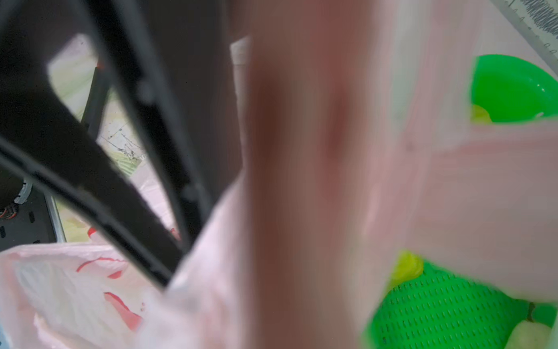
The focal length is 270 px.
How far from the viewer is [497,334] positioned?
0.300 meters

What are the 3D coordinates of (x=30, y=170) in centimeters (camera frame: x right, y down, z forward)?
(-5.1, -0.1, 5.4)

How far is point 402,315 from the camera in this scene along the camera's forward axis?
30.9 cm

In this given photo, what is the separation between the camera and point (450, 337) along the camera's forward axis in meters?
0.301

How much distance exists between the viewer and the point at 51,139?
0.191 ft

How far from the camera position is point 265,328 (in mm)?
56

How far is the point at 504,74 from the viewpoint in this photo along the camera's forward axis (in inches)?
11.60

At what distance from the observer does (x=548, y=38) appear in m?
0.415

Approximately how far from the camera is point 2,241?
1.141 feet

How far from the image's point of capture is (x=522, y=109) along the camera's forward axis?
0.993ft
